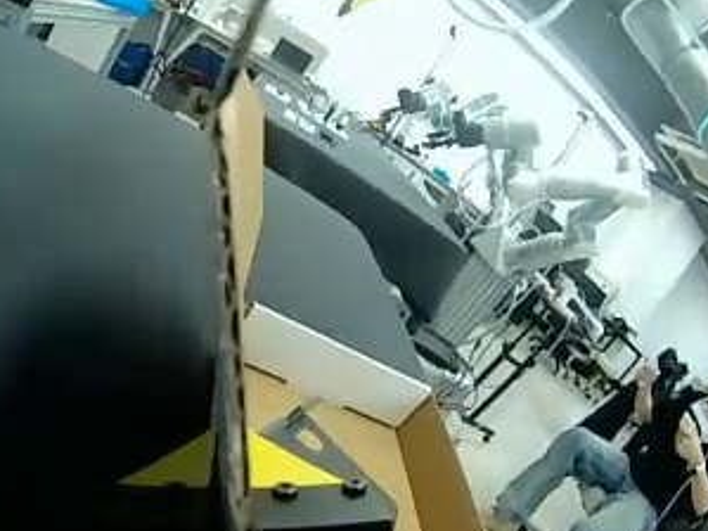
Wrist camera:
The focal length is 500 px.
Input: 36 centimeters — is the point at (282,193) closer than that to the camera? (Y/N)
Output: N
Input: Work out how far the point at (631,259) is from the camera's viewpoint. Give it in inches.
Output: 194.3
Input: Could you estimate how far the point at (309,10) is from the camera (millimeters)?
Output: 4164
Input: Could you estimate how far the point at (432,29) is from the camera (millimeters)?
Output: 4378
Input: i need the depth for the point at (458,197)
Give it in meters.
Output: 4.014
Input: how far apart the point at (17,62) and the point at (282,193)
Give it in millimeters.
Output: 390
